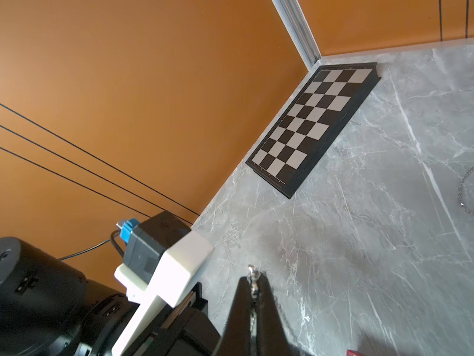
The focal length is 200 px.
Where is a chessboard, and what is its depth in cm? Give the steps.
Location: (288, 152)
Edge pixels: (267, 181), (355, 64)
Apparent size = sqrt((355 - 267)^2 + (181 - 64)^2) = 146 px
Actual size: about 31.6 cm
Depth = focal length * actual size / apparent size = 200 * 31.6 / 146 = 43.3 cm
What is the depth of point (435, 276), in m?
0.231
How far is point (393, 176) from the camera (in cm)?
31.4
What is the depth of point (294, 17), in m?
0.588
